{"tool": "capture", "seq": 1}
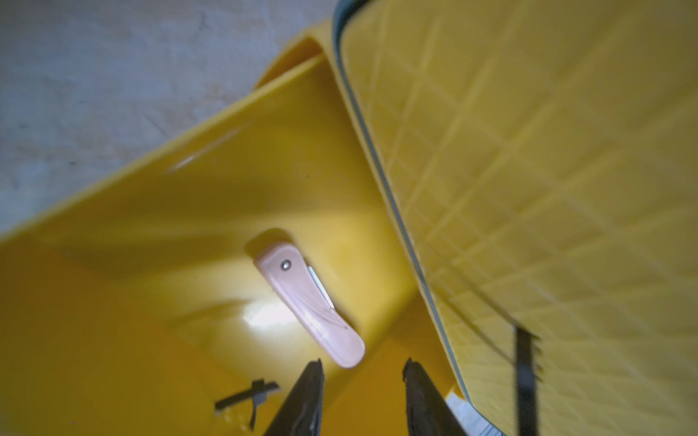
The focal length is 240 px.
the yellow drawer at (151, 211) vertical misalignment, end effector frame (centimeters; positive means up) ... +4.9
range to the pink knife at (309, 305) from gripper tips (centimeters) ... 5.1
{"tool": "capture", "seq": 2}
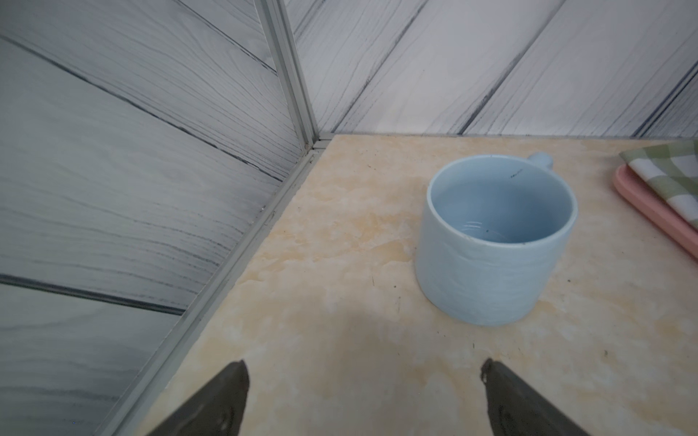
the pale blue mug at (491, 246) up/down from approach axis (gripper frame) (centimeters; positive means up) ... +1.7
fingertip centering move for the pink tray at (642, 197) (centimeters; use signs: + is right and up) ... (+28.3, +0.6)
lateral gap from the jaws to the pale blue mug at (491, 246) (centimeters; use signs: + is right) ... +7.7
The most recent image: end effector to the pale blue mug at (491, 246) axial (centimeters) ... 5.8
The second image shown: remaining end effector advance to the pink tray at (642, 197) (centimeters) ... 16.5
